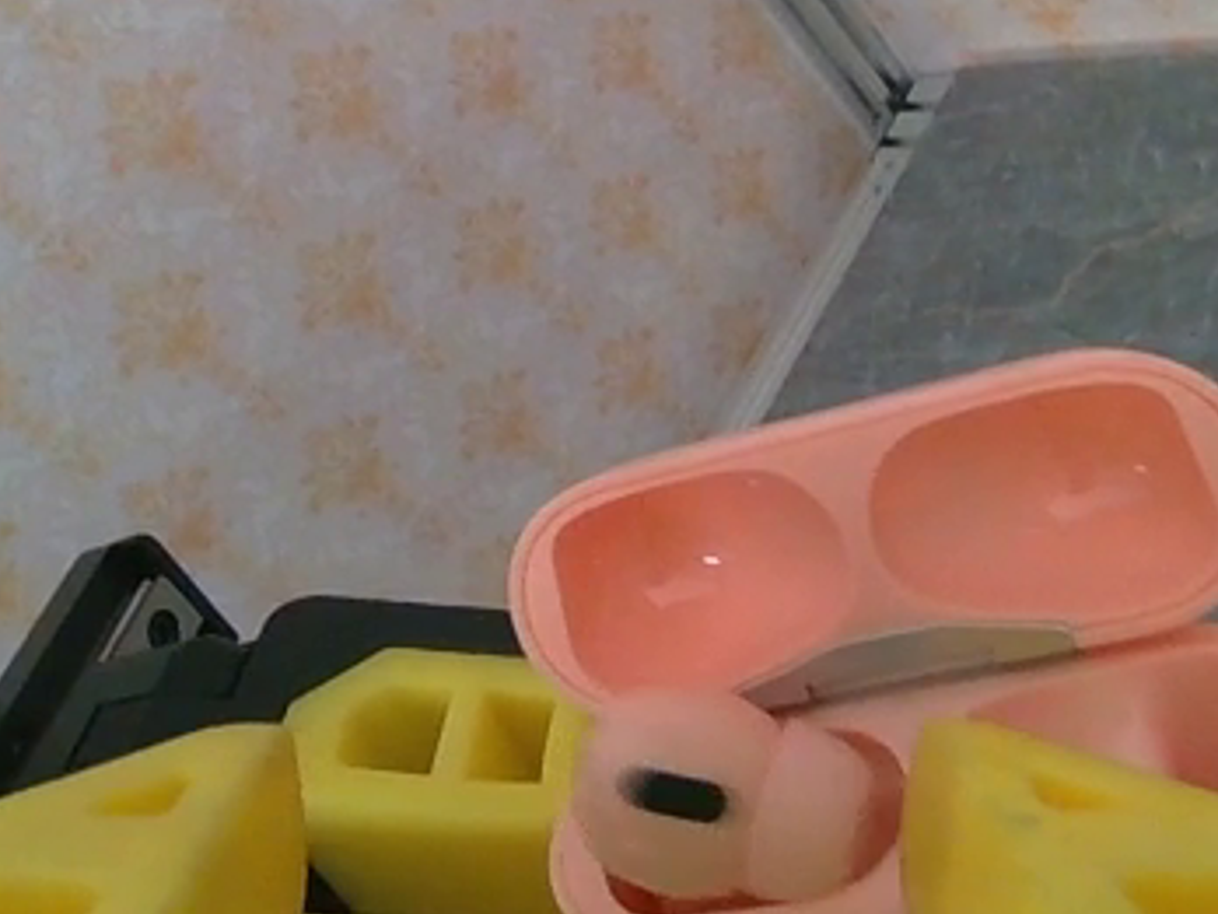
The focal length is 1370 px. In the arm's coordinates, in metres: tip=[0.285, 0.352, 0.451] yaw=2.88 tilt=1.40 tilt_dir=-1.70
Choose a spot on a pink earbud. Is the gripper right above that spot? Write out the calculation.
Pink earbud: pixel (708, 800)
Where the gripper would land: (692, 845)
Offset right in the image ≈ 0.002 m
Offset up in the image ≈ 0.003 m
Image right, in the arm's axes = (cos(yaw), sin(yaw)) = (cos(2.88), sin(2.88)) = (-0.966, 0.259)
Image up, in the arm's axes = (-sin(yaw), cos(yaw)) = (-0.259, -0.966)
Move = offset right × image right + offset up × image up = 0.002 × (-0.966, 0.259) + 0.003 × (-0.259, -0.966) = (-0.003, -0.002) m
Goal = tip + move = (0.285, 0.352) + (-0.003, -0.002) = (0.282, 0.350) m
Distance to move = √((-0.003)² + (-0.002)²) = 0.004 m
Lined up (within 0.02 m)? 0.004 < 0.02, so yes
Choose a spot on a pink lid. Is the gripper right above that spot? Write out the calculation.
Pink lid: pixel (1065, 495)
Where the gripper would land: (692, 845)
Offset right in the image ≈ 0.032 m
Offset up in the image ≈ 0.021 m
Image right, in the arm's axes = (cos(yaw), sin(yaw)) = (cos(2.88), sin(2.88)) = (-0.966, 0.259)
Image up, in the arm's axes = (-sin(yaw), cos(yaw)) = (-0.259, -0.966)
Move = offset right × image right + offset up × image up = 0.032 × (-0.966, 0.259) + 0.021 × (-0.259, -0.966) = (-0.036, -0.012) m
Goal = tip + move = (0.285, 0.352) + (-0.036, -0.012) = (0.249, 0.340) m
Distance to move = √((-0.036)² + (-0.012)²) = 0.038 m
Lined up (within 0.02 m)? 0.038 ≥ 0.02, so no
